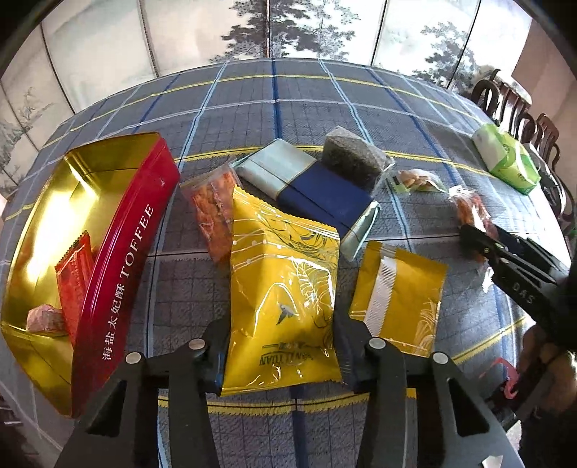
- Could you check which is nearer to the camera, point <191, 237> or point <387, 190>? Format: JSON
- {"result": "point <191, 237>"}
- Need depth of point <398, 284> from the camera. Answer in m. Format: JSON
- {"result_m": 0.133}
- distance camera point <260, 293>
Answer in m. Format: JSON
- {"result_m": 0.084}
